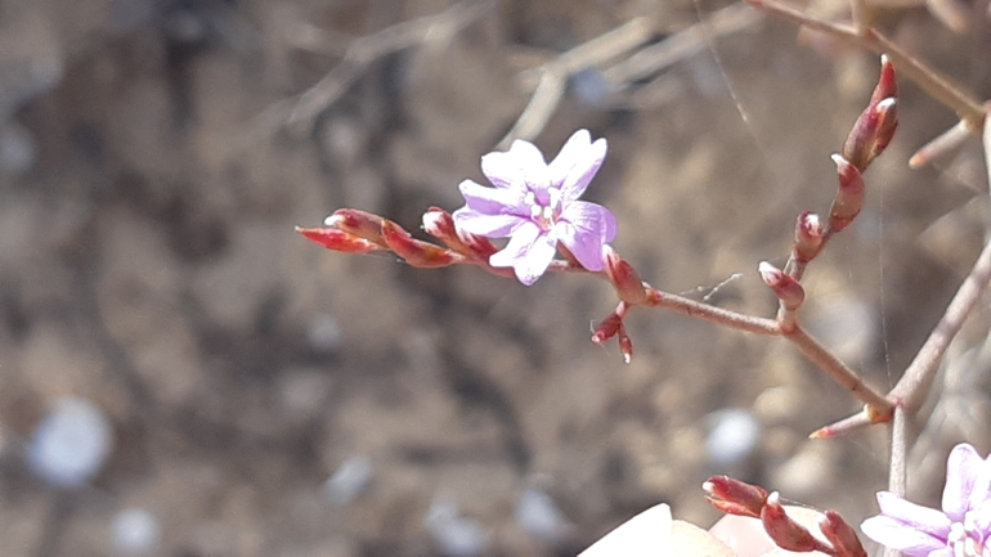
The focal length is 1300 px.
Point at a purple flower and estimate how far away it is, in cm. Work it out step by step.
Pixel: (539, 206)
Endpoints: (454, 218), (606, 209)
Size in the image = sqrt((606 - 454)^2 + (218 - 209)^2) = 152 px
True size ≈ 1.2 cm
Distance = focal length * true size / size in the image = 1300 * 1.2 / 152 = 10.3 cm
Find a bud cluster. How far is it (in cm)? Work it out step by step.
Pixel: (399, 241)
Endpoints: (296, 228), (497, 248)
Size in the image = sqrt((497 - 296)^2 + (248 - 228)^2) = 202 px
True size ≈ 1.6 cm
Distance = focal length * true size / size in the image = 1300 * 1.6 / 202 = 10.3 cm
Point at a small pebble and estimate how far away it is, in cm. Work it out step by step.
Pixel: (71, 443)
Endpoints: (45, 480), (95, 405)
Size in the image = sqrt((95 - 45)^2 + (480 - 405)^2) = 90 px
True size ≈ 1.4 cm
Distance = focal length * true size / size in the image = 1300 * 1.4 / 90 = 20.2 cm
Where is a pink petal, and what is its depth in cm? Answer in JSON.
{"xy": [962, 480], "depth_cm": 9.3}
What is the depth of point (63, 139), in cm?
19.9
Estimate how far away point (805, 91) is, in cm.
18.1
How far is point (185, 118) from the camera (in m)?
0.200
